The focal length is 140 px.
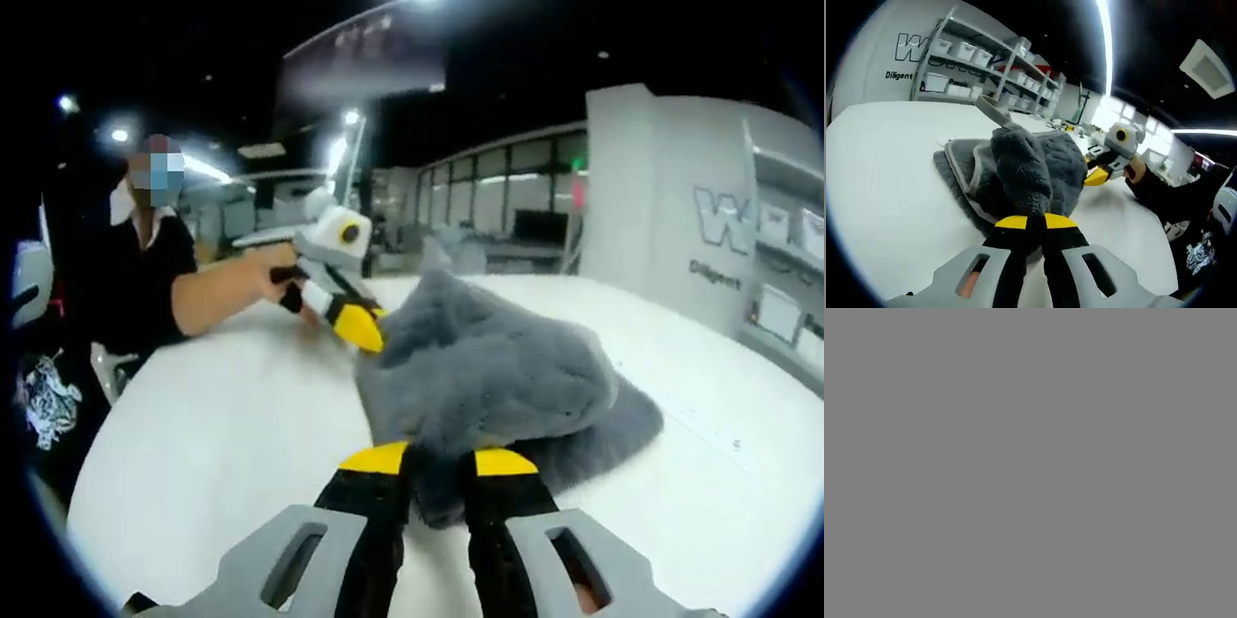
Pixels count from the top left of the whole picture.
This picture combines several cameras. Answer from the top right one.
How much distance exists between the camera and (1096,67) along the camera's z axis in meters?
3.315

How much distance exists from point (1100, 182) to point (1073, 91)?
5.958 m

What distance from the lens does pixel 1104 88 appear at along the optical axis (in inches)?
182.79

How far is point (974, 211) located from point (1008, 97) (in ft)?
10.653

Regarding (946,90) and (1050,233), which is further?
(946,90)

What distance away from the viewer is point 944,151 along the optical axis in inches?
8.36

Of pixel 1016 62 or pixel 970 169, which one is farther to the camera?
pixel 1016 62

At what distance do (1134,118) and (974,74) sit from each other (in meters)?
5.899

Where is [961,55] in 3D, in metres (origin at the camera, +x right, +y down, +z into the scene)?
(-1.101, -1.484, 1.438)

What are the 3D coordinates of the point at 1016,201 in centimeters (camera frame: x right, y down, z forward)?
(-1.5, 4.1, 11.3)

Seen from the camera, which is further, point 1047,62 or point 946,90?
point 1047,62

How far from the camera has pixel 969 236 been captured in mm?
109

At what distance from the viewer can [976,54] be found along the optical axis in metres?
1.639

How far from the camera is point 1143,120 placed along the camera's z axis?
4.221 metres

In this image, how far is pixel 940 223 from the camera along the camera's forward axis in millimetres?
106

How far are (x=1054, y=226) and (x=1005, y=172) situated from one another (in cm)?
6.3

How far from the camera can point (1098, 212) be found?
0.759 feet

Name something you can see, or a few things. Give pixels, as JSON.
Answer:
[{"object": "white table", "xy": [883, 166]}, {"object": "fluffy grey towel", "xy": [1038, 160]}]
